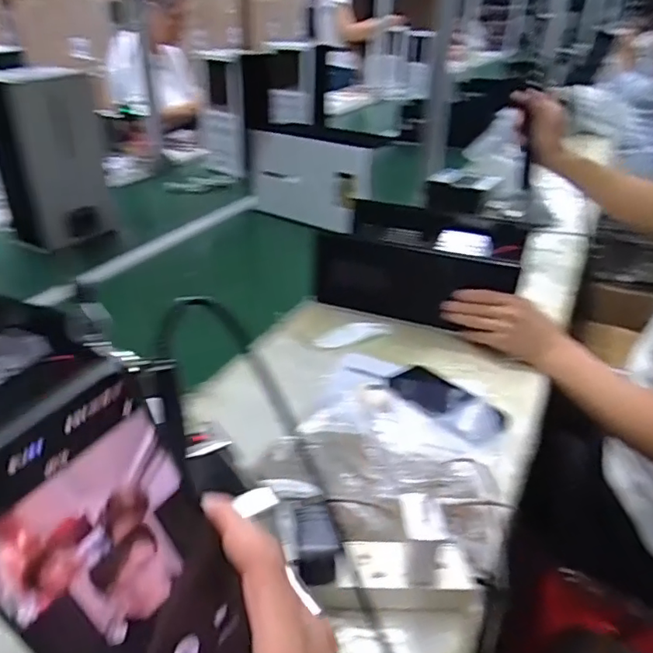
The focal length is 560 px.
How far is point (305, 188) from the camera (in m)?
1.30
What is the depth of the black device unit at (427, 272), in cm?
100.3
